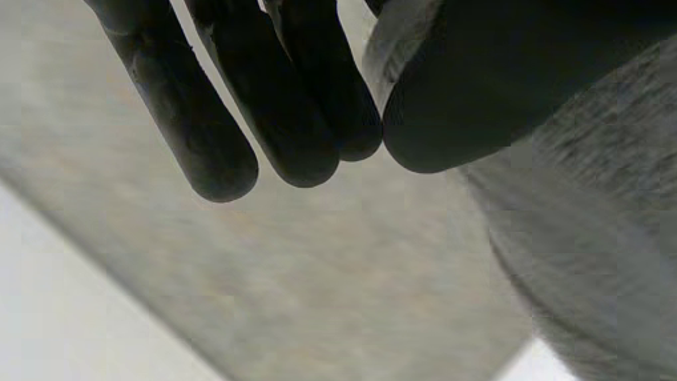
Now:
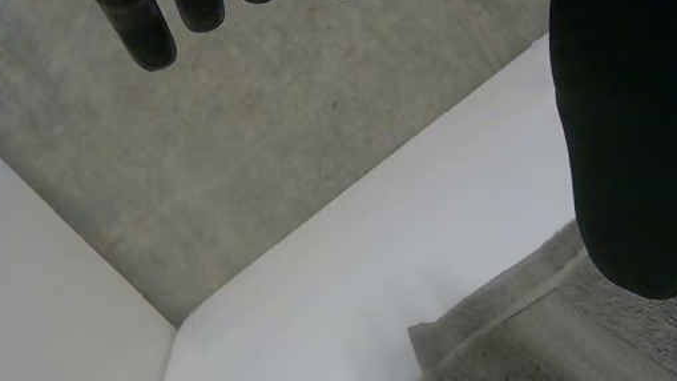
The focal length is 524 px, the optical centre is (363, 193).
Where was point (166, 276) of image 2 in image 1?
out of view
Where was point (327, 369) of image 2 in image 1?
out of view
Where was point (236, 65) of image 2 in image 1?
[404, 257]
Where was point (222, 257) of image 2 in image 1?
out of view
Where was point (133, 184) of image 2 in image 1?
[328, 378]
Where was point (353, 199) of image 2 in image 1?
[533, 363]
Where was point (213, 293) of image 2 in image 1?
out of view
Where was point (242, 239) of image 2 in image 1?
out of view
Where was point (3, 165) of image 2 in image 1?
out of view
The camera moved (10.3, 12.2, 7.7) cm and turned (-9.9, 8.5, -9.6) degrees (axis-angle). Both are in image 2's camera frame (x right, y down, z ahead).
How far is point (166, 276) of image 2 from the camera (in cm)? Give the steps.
Match in image 1: out of view, so can't triangulate
Depth by eye: about 70.3 cm
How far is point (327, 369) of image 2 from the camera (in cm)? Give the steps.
Match in image 1: out of view, so can't triangulate
Depth by eye: about 39.5 cm
